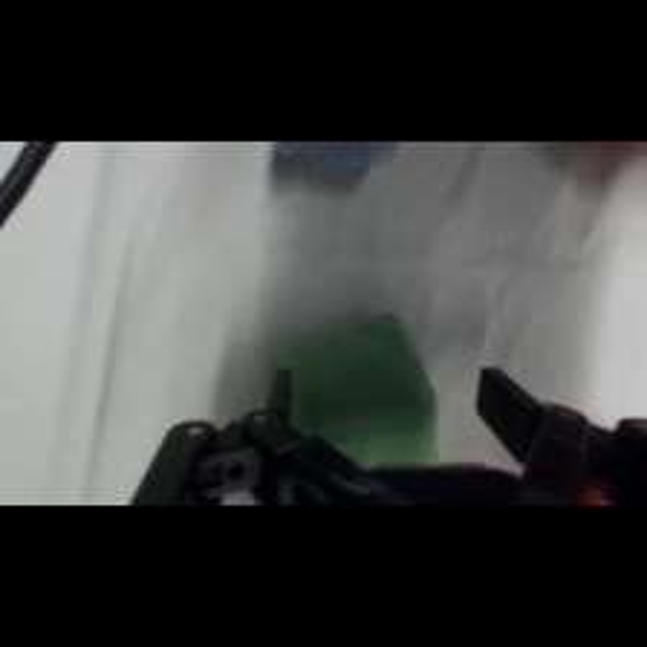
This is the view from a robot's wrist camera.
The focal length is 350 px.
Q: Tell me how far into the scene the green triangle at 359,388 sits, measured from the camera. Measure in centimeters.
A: Somewhere near 16.9cm.
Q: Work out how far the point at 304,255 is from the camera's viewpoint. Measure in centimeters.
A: It's roughly 20.6cm from the lens.
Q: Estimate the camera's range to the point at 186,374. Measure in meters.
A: Somewhere near 0.201m.
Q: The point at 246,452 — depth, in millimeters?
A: 99mm from the camera.
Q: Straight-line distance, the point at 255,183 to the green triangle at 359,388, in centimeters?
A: I'd say 13.2cm.
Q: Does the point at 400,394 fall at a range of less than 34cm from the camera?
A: yes
